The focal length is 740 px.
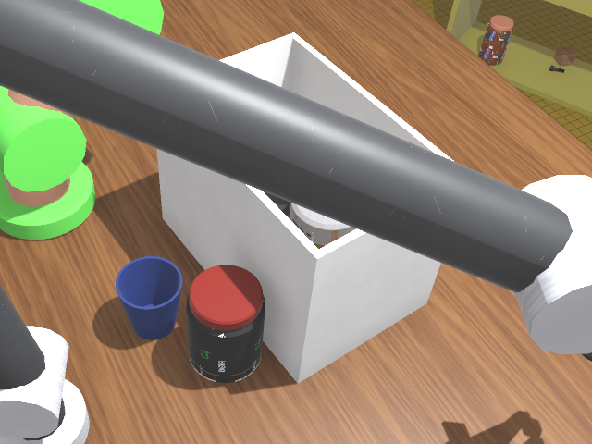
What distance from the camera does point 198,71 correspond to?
374 millimetres

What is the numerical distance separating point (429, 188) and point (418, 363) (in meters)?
0.499

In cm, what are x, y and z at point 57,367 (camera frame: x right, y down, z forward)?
(-22.5, 13.8, 68.6)

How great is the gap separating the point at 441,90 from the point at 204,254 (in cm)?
53.4

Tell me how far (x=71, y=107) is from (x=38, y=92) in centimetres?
1.8

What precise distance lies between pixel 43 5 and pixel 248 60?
0.530 metres

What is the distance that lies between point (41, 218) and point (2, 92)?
163mm

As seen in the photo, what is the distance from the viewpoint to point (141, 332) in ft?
2.750

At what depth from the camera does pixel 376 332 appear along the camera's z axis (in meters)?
0.877

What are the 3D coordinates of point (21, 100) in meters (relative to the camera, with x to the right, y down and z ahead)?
(-0.317, -0.141, 0.838)

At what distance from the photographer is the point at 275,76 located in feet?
3.033

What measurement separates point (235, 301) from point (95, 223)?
303mm

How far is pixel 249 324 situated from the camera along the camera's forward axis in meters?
0.755

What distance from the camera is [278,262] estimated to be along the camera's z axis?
0.735 meters

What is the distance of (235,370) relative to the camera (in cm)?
79.8

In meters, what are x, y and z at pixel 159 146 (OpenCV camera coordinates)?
(-0.072, -0.040, 0.388)

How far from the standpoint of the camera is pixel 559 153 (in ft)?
3.707

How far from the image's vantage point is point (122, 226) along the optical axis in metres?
0.965
